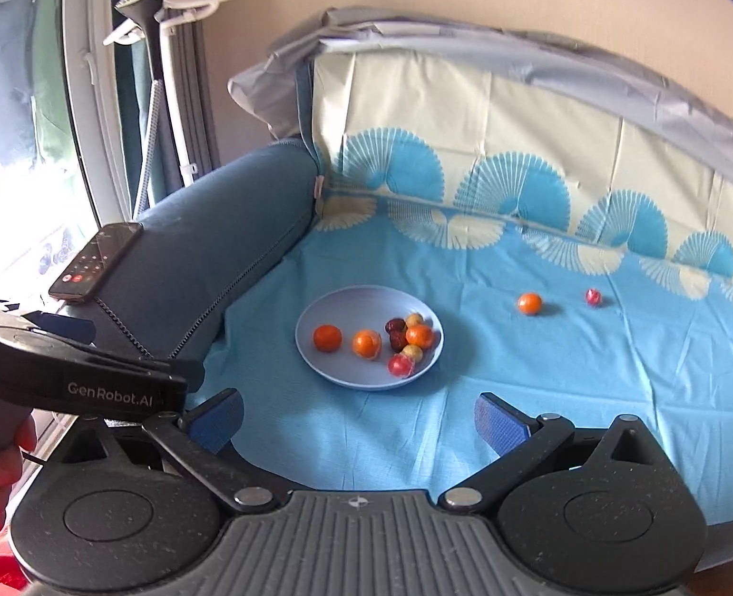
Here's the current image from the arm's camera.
Q: How far back from the lens is the spot at <643, 264> in inches?
A: about 25.3 in
Q: Identify the one closer to the camera: the spot at <396, 74> or the spot at <404, 328>.
A: the spot at <404, 328>
Q: Identify whichever of the spot at <603, 193> and the spot at <201, 158> lies farther from the camera.
A: the spot at <201, 158>
Q: Estimate the camera's range to the spot at <189, 29>. (Unit: inches)
A: about 29.7 in
Q: Is the spot at <161, 267> at less than 8 in from the camera? Answer yes or no.
A: no
